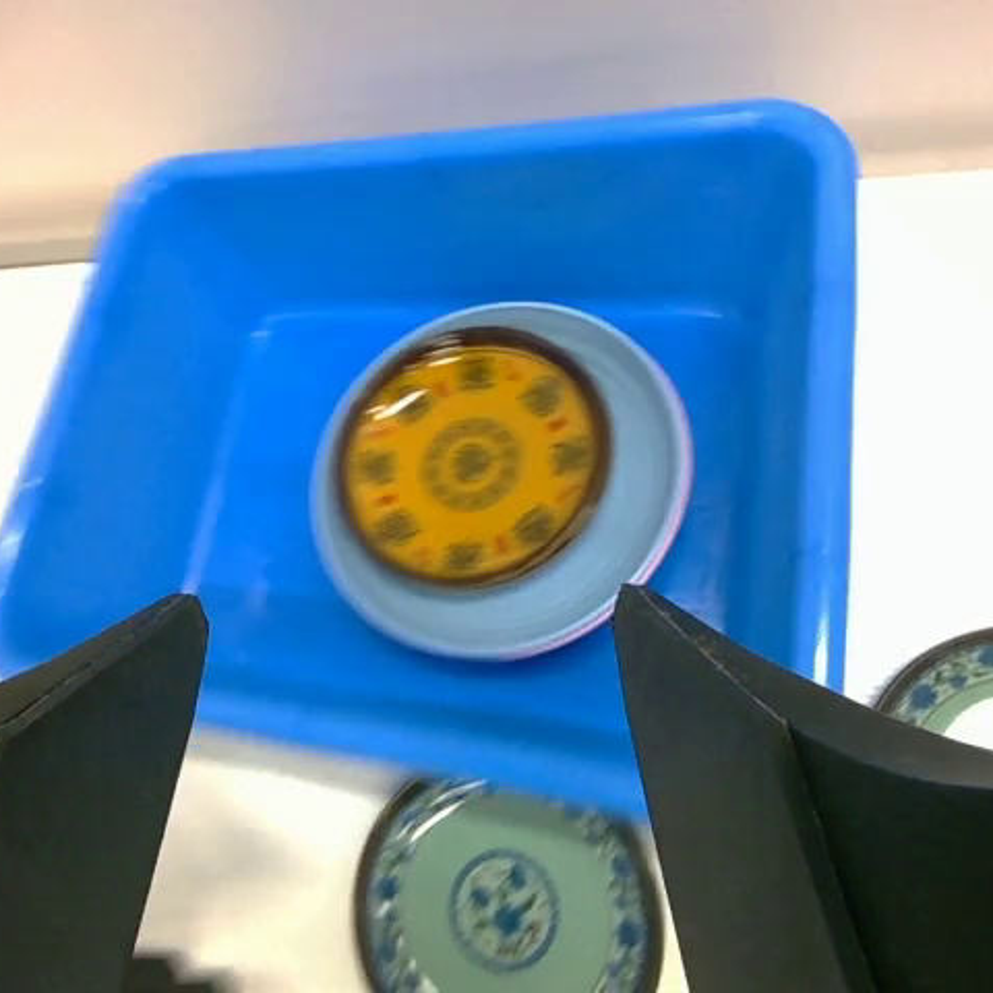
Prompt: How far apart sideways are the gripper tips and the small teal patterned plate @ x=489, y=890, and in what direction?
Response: 0.03 m to the right.

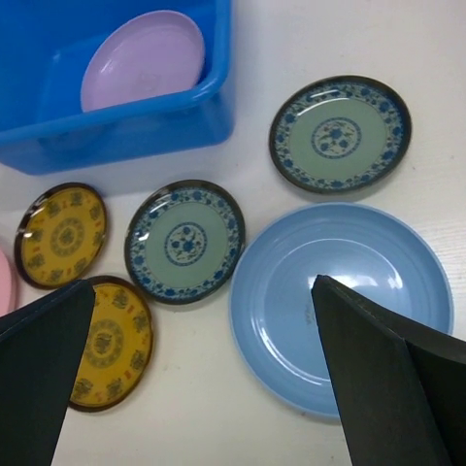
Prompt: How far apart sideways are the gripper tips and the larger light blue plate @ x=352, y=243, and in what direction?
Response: 0.15 m to the right.

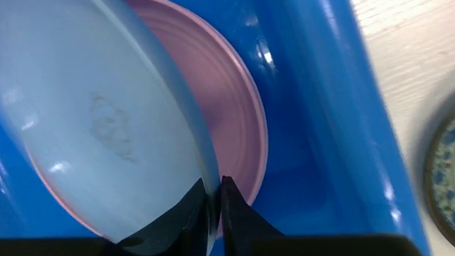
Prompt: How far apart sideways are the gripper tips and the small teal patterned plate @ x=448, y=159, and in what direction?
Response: 0.15 m to the right.

